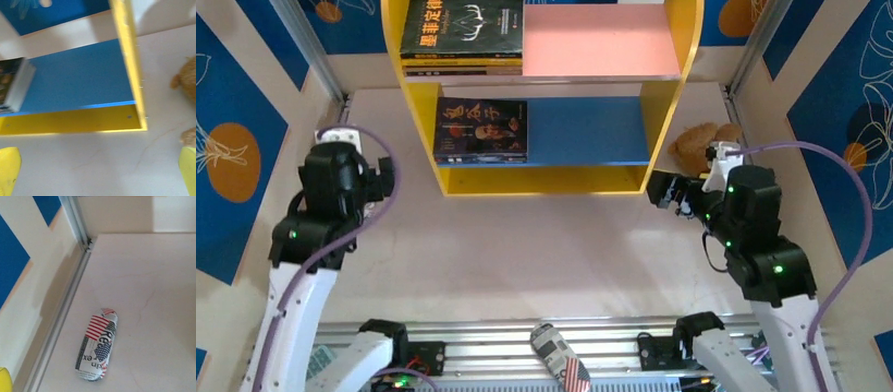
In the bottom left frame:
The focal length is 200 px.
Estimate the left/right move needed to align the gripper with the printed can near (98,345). 2.4 cm to the left, approximately.
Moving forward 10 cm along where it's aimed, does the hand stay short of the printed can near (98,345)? Yes.
